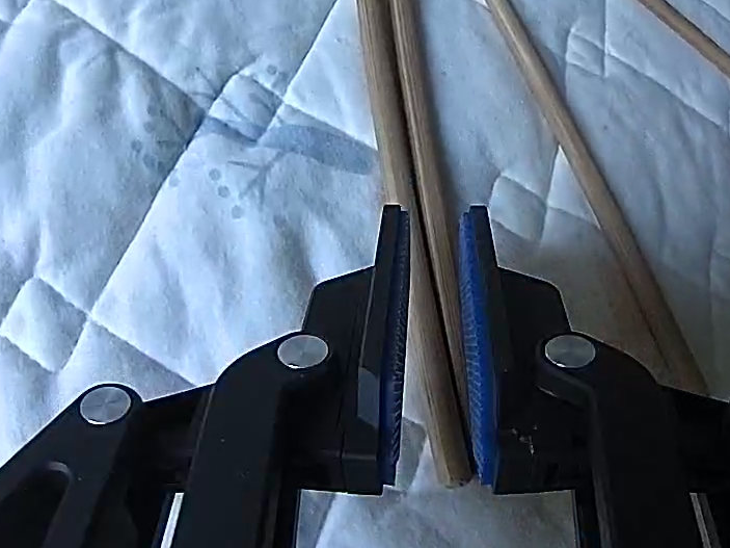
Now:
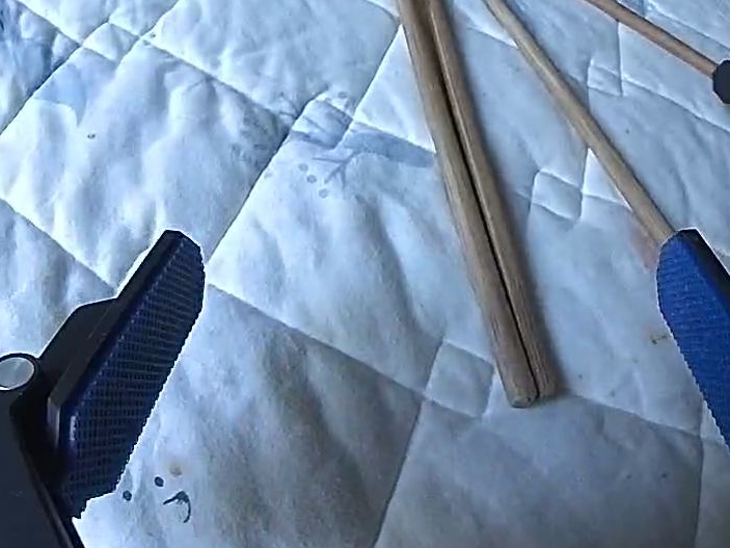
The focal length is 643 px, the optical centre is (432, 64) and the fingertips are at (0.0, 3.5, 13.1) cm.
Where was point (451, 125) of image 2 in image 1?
[398, 113]
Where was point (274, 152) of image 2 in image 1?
[183, 149]
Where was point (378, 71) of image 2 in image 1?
[317, 37]
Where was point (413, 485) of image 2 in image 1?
out of view
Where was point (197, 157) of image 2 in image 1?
[90, 159]
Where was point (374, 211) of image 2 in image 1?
[296, 237]
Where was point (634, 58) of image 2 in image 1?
[622, 27]
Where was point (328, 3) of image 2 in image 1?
out of view
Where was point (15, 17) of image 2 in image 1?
out of view
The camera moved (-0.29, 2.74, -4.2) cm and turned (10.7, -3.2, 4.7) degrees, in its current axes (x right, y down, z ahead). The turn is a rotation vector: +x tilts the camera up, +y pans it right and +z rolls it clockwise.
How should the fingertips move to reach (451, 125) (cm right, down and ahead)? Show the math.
Match in image 1: (398, 113)
Lens distortion: small
Without the rotation = (398, 113) rotated by (-10.7, 3.2, -4.7) degrees = (443, 238)
Shift in y = 238 - 125 = 113 px
Pixels from centre = 238 - 64 = 174 px
Depth = (focal length * move down - pixels from centre * move ahead) / shift = (643 * 2.74 - 174 * (-4.2)) / 113 = (1761.82 - (-730.8)) / 113 = 2492.62 / 113 = 22.1 cm
Right of the camera = (x - centre x) * depth / focal length = (451 - 432) * 22.1 / 643 = 0.7 cm
Down from the camera = (y - centre y) * depth / focal length = (125 - 64) * 22.1 / 643 = 2.1 cm
From the fingertips = (right, down, depth) - fingertips = (0.7, 2.1, 22.1) - (0.0, 3.5, 13.1) = (0.7, -1.4, 9.0) cm
Is that point where the fingertips would close? no
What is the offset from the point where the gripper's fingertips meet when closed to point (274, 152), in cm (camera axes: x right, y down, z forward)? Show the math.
Match in image 1: (183, 149)
Lens distortion: large, but it has little effect on this depth
Without the rotation = (183, 149) rotated by (-10.7, 3.2, -4.7) degrees = (226, 292)
Shift in y = 292 - 152 = 140 px
Pixels from centre = 292 - 64 = 228 px
Depth = (focal length * move down - pixels from centre * move ahead) / shift = (643 * 2.74 - 228 * (-4.2)) / 140 = (1761.82 - (-957.6)) / 140 = 2719.42 / 140 = 19.4 cm
Right of the camera = (x - centre x) * depth / focal length = (274 - 432) * 19.4 / 643 = -4.8 cm
Down from the camera = (y - centre y) * depth / focal length = (152 - 64) * 19.4 / 643 = 2.7 cm
From the fingertips = (right, down, depth) - fingertips = (-4.8, 2.7, 19.4) - (0.0, 3.5, 13.1) = (-4.8, -0.8, 6.3) cm
Is that point where the fingertips would close? no
